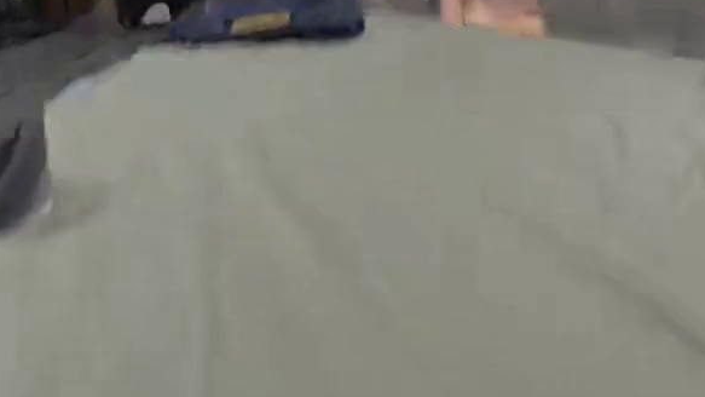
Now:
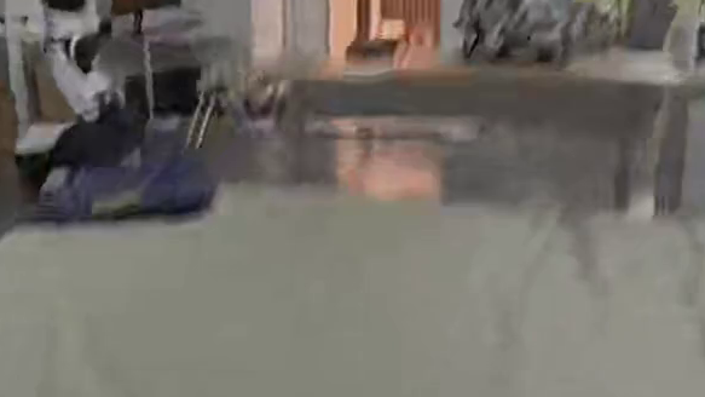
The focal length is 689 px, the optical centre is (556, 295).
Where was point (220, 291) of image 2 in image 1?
[394, 114]
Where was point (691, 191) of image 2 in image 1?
out of view
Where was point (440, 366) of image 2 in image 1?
[654, 207]
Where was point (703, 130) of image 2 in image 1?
out of view
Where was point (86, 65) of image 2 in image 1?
out of view
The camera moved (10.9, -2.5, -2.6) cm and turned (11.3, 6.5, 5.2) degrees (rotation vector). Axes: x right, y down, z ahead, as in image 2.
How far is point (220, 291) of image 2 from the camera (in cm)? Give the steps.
In image 1: (394, 114)
Lens distortion: too large to triangulate
Depth by eye ≈ 66.1 cm
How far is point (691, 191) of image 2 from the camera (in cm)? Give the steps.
In image 1: out of view, so can't triangulate
Depth by eye ≈ 152.5 cm
